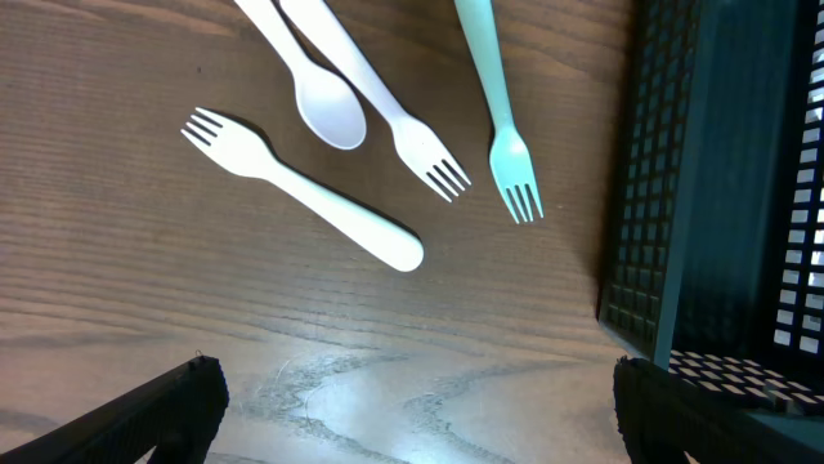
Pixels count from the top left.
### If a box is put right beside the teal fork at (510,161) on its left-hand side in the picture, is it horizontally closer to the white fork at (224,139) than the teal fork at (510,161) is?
yes

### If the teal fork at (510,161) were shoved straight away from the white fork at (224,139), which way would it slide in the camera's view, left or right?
right

